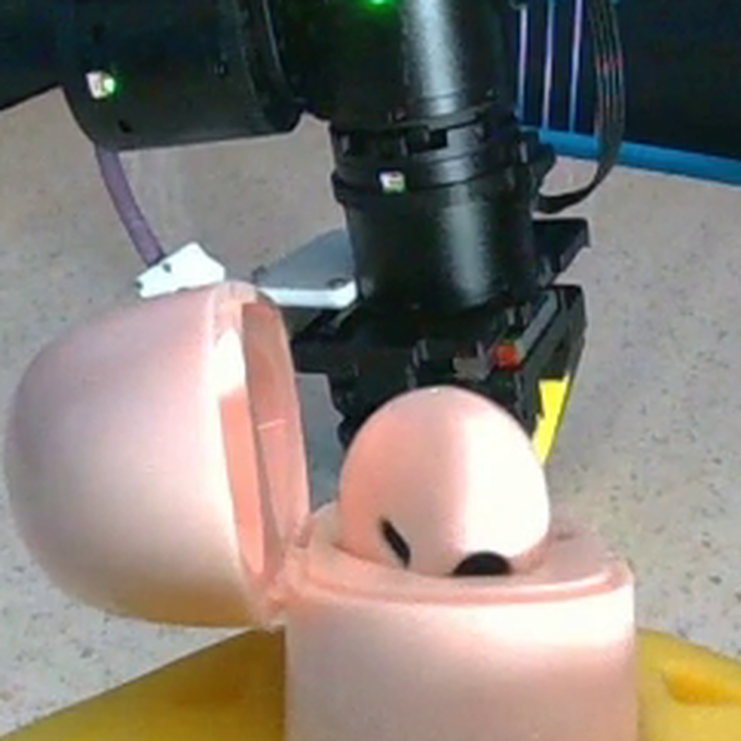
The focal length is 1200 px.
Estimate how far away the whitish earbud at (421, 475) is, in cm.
6.9
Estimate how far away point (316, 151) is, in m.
0.737
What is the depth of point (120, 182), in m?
0.400
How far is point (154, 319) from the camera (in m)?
0.071
